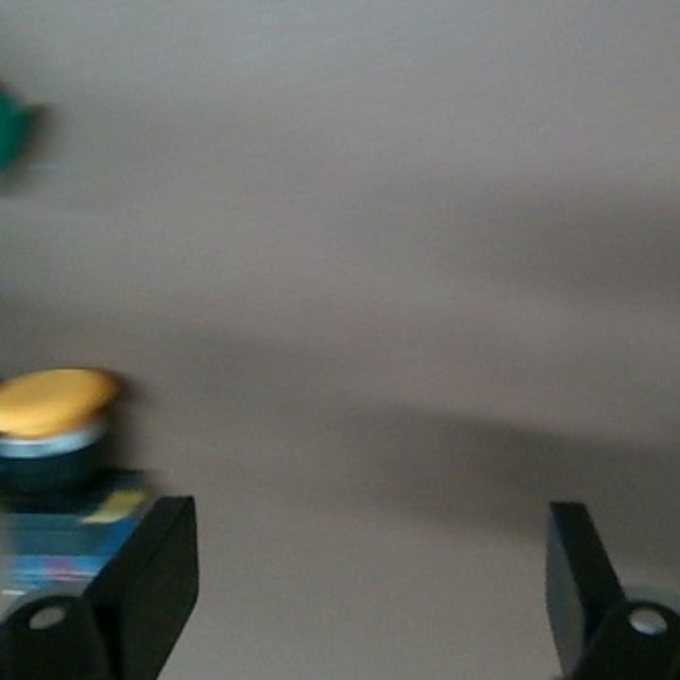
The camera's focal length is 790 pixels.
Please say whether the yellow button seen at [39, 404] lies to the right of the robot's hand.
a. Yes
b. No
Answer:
b. No
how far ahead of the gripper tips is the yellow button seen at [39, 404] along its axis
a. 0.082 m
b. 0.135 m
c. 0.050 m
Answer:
a. 0.082 m
